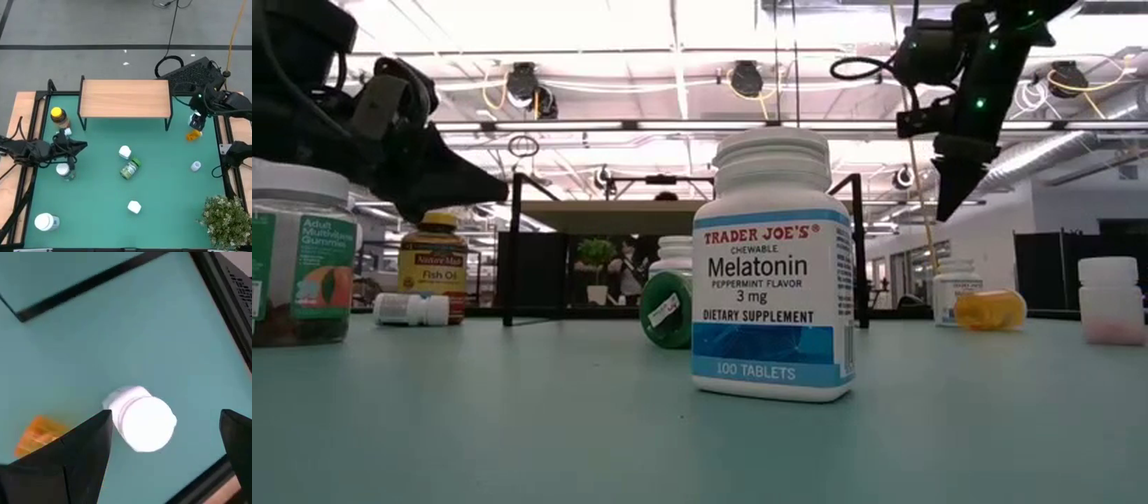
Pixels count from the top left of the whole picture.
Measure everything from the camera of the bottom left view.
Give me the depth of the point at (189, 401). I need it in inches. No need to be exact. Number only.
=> 10
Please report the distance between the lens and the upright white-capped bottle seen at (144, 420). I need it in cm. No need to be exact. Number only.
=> 16
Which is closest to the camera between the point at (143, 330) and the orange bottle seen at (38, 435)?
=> orange bottle seen at (38, 435)
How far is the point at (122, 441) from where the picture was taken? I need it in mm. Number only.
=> 238
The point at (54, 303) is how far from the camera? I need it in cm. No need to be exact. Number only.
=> 23
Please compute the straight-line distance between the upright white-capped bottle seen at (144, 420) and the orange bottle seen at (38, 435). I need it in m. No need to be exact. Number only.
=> 0.10
